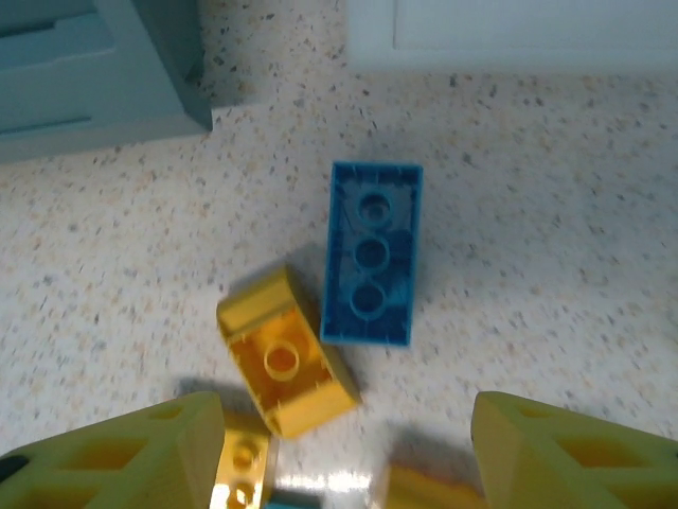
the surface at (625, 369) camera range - 6 inches
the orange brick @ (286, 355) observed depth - 6 inches
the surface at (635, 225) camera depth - 6 inches
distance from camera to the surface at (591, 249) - 6 inches
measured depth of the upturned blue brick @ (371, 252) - 6 inches
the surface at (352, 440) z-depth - 7 inches
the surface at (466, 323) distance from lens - 6 inches
